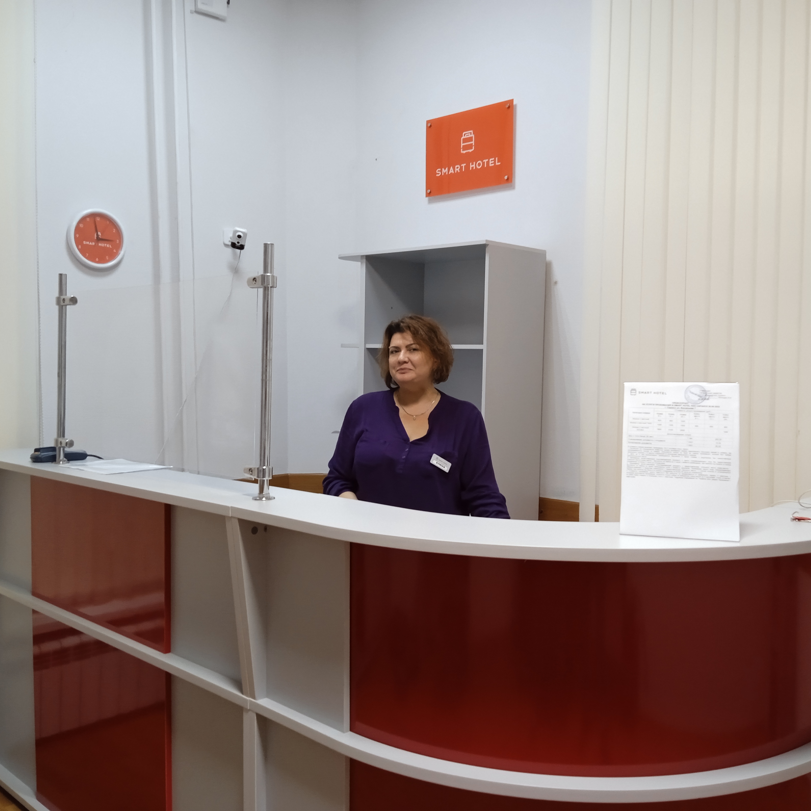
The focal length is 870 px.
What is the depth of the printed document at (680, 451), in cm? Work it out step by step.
Opposite edges: (679, 382), (679, 537)
Real span ~ 29.5 cm
Apparent span = 537 - 382 = 155 px
Distance = focal length * real span / apparent span = 870 * 29.5 / 155 = 165.6 cm
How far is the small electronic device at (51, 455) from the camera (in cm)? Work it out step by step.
Opposite edges: (30, 457), (92, 454)
Real span ~ 19.8 cm
Apparent span = sqrt((92 - 30)**2 + (457 - 454)**2) = 62 px
Distance = focal length * real span / apparent span = 870 * 19.8 / 62 = 277.8 cm
